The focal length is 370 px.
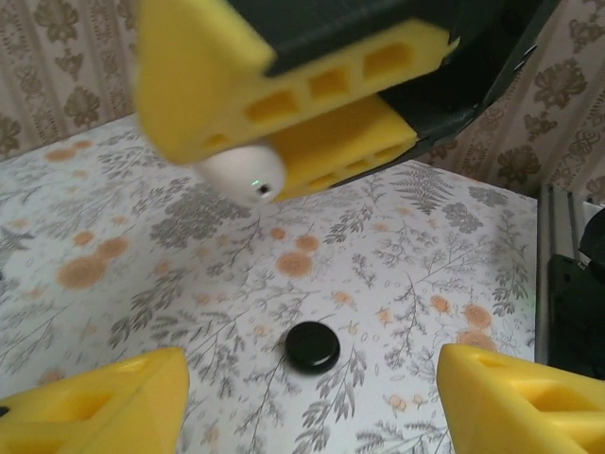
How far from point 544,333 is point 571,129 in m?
0.370

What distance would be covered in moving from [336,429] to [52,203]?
1.392ft

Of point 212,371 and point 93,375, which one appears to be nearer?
point 93,375

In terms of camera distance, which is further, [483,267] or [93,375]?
[483,267]

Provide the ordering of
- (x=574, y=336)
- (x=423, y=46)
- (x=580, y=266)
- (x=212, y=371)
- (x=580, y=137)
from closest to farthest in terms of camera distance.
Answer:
(x=423, y=46) → (x=212, y=371) → (x=574, y=336) → (x=580, y=266) → (x=580, y=137)

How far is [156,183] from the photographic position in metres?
0.513

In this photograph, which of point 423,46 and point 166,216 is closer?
point 423,46

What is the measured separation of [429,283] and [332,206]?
169 millimetres

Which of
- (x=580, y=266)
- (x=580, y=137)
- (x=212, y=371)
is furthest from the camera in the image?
(x=580, y=137)

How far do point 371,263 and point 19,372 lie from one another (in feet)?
1.125

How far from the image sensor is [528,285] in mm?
428

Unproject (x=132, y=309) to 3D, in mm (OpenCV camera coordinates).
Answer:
(-164, 78, 346)

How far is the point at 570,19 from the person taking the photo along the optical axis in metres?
0.506

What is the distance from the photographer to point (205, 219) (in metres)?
0.461

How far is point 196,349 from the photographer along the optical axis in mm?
321

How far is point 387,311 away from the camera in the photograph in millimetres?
375

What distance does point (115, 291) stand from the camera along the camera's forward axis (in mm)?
360

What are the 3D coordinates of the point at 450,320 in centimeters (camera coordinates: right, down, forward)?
(14.8, 9.5, 37.5)

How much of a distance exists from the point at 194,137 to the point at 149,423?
5.7 centimetres

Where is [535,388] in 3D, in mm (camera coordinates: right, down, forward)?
(44, 31, 69)

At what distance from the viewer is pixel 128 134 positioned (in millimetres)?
618

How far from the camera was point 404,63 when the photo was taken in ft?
0.223
